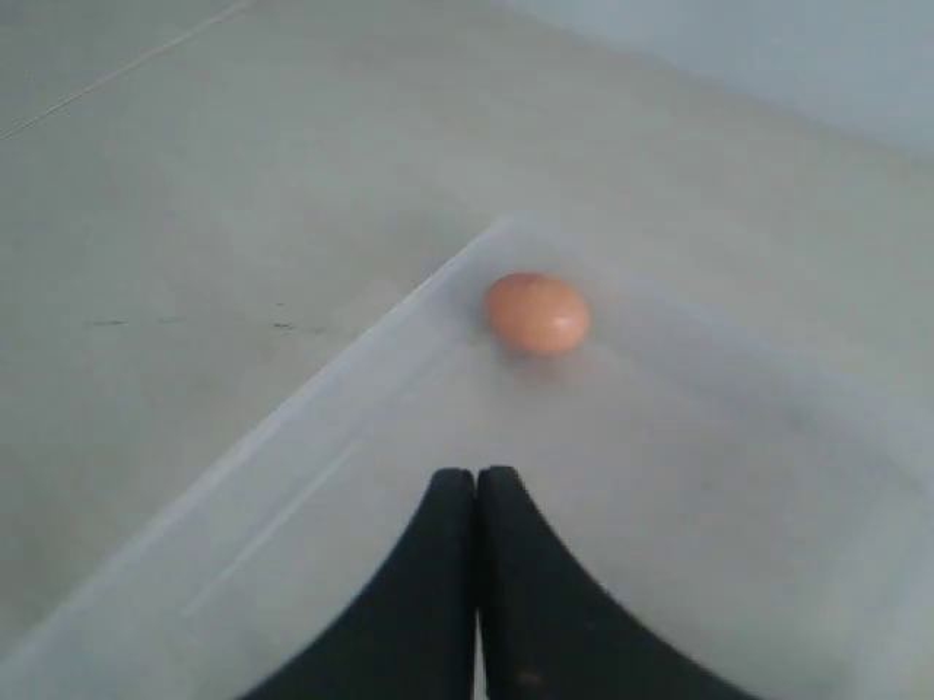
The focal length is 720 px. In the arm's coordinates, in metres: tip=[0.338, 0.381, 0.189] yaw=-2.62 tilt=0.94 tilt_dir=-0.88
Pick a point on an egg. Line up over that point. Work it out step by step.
Egg: pixel (537, 312)
Where the gripper would land: (569, 676)
Gap right in the picture ≈ -0.002 m
Gap up in the picture ≈ 0.161 m
Picture right, in the arm's axes = (cos(yaw), sin(yaw)) = (cos(-2.62), sin(-2.62)) = (-0.867, -0.498)
Picture up, in the arm's axes = (-sin(yaw), cos(yaw)) = (0.498, -0.867)
Move = gap right × picture right + gap up × picture up = -0.002 × (-0.867, -0.498) + 0.161 × (0.498, -0.867) = (0.082, -0.139) m
Goal = tip + move = (0.338, 0.381) + (0.082, -0.139) = (0.420, 0.242) m
Length of the move = √(0.082² + (-0.139)²) = 0.161 m
Lined up already (within 0.02 m)? 0.161 ≥ 0.02, so no
